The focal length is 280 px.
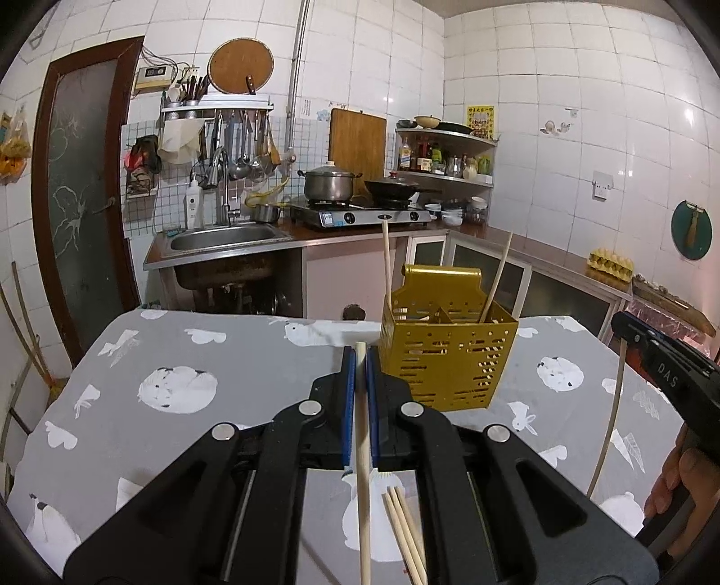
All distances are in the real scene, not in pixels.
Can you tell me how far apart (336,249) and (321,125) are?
2.822 ft

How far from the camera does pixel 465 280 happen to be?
0.339 m

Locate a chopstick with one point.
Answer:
(362, 473)

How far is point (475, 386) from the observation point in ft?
1.012

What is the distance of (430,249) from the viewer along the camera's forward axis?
1.531 metres

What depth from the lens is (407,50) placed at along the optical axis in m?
1.549

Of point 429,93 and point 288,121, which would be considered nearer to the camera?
point 288,121

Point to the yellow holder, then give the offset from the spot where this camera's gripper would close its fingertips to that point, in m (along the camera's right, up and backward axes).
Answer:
(446, 360), offset (0.095, -0.047, -0.159)

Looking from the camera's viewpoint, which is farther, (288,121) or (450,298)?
(288,121)

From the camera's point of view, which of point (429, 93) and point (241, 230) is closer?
point (241, 230)

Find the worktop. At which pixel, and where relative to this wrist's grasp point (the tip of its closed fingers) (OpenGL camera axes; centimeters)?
(180,360), offset (-27.1, -7.7, -21.7)

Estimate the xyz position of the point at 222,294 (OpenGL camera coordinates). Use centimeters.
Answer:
(-70.3, -4.3, -130.6)

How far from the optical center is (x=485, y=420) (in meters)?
0.300

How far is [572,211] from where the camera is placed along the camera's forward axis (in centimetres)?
135.4

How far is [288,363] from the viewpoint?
0.383 m

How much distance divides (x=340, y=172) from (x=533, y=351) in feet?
3.657

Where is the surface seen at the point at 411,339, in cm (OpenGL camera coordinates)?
(5.3, -5.4, -27.6)

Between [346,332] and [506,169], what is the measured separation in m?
1.864

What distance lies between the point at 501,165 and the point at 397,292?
75.08 inches

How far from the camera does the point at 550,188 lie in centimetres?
144.8
